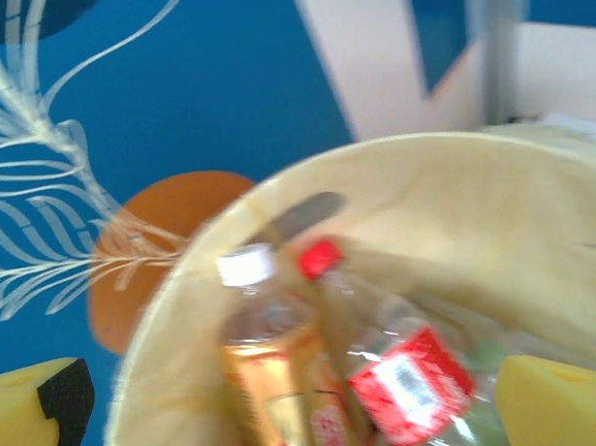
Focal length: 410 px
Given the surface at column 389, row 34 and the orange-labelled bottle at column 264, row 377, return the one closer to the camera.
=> The orange-labelled bottle at column 264, row 377.
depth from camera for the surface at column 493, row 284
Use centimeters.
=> 27.0 cm.
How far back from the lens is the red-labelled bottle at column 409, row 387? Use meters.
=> 0.223 m.
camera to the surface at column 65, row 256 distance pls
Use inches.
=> 9.1 in.
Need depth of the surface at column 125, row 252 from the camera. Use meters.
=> 0.258 m.
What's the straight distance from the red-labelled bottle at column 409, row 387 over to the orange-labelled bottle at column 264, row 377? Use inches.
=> 3.1 in.
